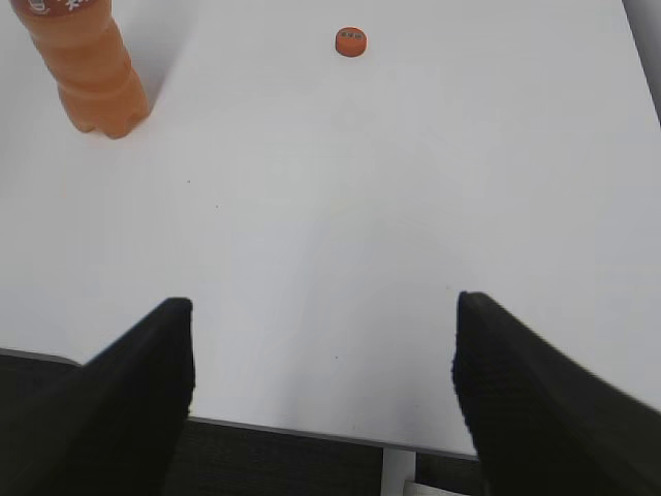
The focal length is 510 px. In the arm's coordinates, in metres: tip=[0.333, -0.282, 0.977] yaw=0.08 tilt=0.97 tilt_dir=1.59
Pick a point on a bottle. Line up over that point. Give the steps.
Bottle: pixel (76, 36)
Spot straight below the gripper: (292, 456)
Error right in the picture: about -0.150 m
Error up in the picture: about 0.244 m
Picture right, in the arm's axes = (cos(yaw), sin(yaw)) = (cos(0.08), sin(0.08)) = (0.997, 0.080)
Picture up, in the arm's axes = (-sin(yaw), cos(yaw)) = (-0.080, 0.997)
Move = error right * picture right + error up * picture up = -0.150 * (0.997, 0.080) + 0.244 * (-0.080, 0.997) = (-0.169, 0.231) m
New position = tip + move = (0.333, -0.282) + (-0.169, 0.231) = (0.164, -0.051) m
Length of the move = sqrt((-0.169)^2 + 0.231^2) = 0.286 m
Lined up to begin with (within 0.02 m)? 0.286 >= 0.02, so no
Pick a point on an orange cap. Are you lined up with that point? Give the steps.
Orange cap: pixel (349, 40)
Spot straight below the gripper: (292, 456)
Error right in the picture: about 0.045 m
Error up in the picture: about 0.357 m
Picture right, in the arm's axes = (cos(yaw), sin(yaw)) = (cos(0.08), sin(0.08)) = (0.997, 0.080)
Picture up, in the arm's axes = (-sin(yaw), cos(yaw)) = (-0.080, 0.997)
Move = error right * picture right + error up * picture up = 0.045 * (0.997, 0.080) + 0.357 * (-0.080, 0.997) = (0.016, 0.360) m
New position = tip + move = (0.333, -0.282) + (0.016, 0.360) = (0.349, 0.078) m
Length of the move = sqrt(0.016^2 + 0.360^2) = 0.360 m
Lined up (within 0.02 m)? 0.360 >= 0.02, so no
